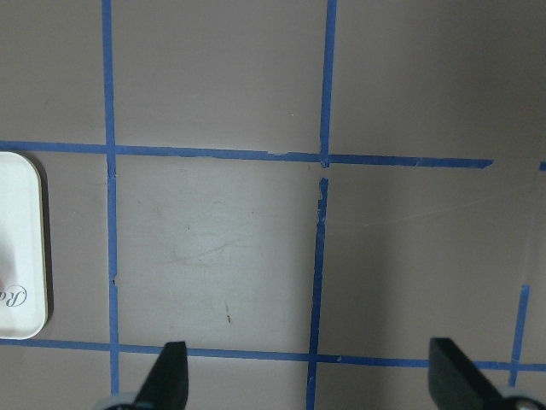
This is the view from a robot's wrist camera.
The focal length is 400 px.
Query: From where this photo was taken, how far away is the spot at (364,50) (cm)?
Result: 42.2 centimetres
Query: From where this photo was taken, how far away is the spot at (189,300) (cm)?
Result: 47.0 centimetres
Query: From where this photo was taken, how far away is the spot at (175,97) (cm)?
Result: 43.4 centimetres
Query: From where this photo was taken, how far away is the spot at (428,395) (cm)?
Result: 48.1 centimetres
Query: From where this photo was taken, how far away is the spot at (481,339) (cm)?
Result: 46.8 centimetres
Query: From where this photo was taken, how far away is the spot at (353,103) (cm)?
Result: 43.0 centimetres
